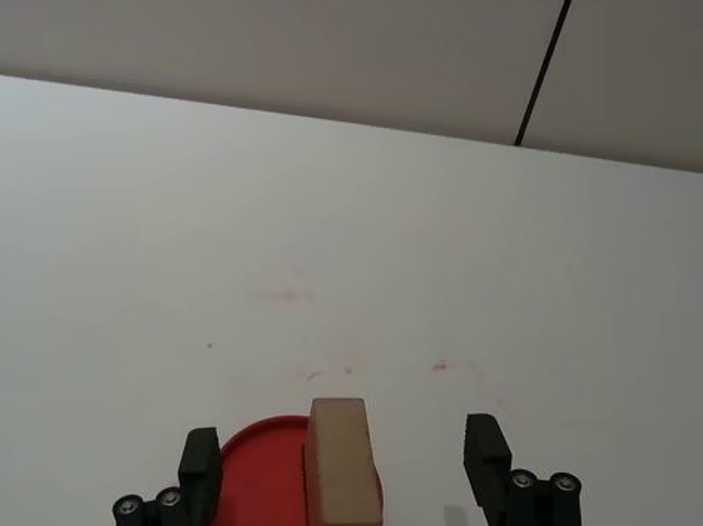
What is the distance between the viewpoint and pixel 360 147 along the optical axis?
1.391 ft

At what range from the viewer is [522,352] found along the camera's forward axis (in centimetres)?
30.6

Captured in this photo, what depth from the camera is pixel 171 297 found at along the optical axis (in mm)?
296

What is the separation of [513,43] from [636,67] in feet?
0.306

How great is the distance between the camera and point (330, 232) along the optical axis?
352 mm

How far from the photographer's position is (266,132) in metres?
0.420

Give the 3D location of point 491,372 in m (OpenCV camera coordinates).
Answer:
(0.070, 0.055, 0.293)

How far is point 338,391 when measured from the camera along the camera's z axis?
270mm

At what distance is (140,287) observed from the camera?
0.978 ft

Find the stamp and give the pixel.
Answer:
(341,480)

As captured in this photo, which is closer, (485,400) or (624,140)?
(485,400)

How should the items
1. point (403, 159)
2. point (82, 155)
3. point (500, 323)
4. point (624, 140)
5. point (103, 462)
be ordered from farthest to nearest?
1. point (624, 140)
2. point (403, 159)
3. point (82, 155)
4. point (500, 323)
5. point (103, 462)

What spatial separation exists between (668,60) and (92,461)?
17.63 inches

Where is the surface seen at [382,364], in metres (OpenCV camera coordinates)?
(0.015, 0.050, 0.286)

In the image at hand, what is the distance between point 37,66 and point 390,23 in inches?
10.23

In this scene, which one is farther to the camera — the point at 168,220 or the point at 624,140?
the point at 624,140

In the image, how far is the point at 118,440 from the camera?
0.768 ft

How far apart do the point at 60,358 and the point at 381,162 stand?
0.246m
